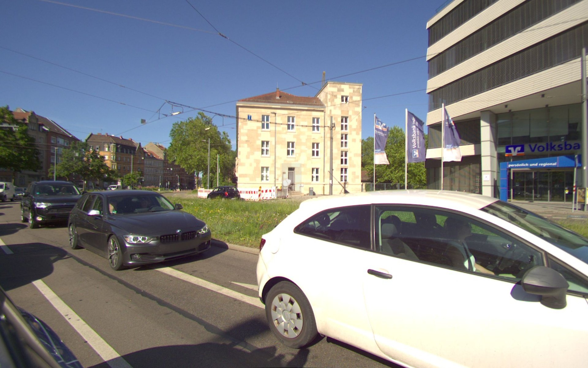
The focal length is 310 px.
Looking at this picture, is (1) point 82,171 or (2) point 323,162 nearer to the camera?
(2) point 323,162

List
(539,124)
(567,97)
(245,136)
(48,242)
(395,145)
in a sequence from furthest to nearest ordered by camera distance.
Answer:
(395,145) → (245,136) → (539,124) → (567,97) → (48,242)

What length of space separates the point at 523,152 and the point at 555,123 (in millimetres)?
3282

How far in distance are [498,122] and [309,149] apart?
22.2 m

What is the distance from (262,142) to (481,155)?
2586 centimetres

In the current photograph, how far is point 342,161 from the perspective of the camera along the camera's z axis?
49.8m

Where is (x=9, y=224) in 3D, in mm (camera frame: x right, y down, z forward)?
(-11201, 1621, 12239)

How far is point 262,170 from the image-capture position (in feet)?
140

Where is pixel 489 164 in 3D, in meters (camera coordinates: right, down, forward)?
(18.55, -1.63, 28.32)

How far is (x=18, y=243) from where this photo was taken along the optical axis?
8189 millimetres

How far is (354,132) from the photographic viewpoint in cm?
4284

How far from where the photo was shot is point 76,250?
7125 millimetres

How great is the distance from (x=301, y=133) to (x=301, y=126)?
0.91 m

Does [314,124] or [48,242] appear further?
[314,124]

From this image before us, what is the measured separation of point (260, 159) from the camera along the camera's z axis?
138 feet

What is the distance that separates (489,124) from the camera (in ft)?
92.4

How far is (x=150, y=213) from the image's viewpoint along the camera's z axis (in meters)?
6.18

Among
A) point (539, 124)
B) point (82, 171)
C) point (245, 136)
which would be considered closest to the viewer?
point (539, 124)

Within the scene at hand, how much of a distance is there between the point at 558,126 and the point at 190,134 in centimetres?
5884

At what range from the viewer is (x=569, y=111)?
26.2 metres

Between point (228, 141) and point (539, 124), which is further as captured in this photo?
point (228, 141)

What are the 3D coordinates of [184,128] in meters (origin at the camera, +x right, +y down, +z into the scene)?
(-23.79, -11.88, 69.09)

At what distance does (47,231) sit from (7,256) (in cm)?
415
